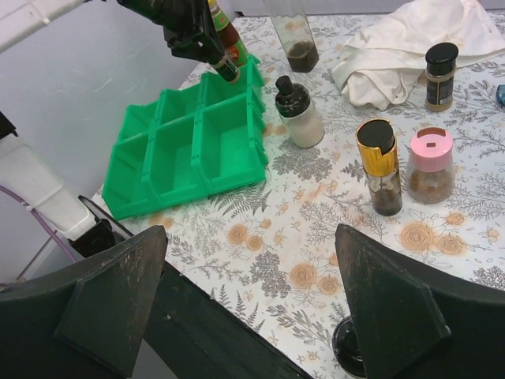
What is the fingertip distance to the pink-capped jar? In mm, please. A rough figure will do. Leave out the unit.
344
